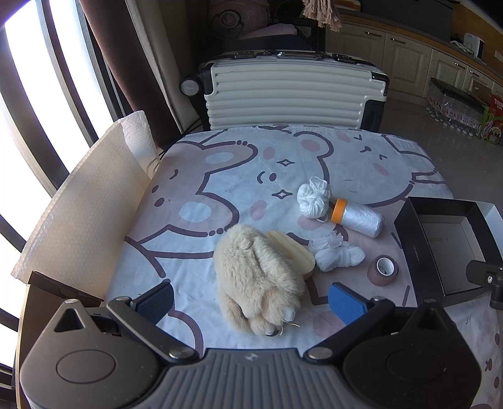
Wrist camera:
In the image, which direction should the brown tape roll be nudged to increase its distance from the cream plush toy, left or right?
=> right
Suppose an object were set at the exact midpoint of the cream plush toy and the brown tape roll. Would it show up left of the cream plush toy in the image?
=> no
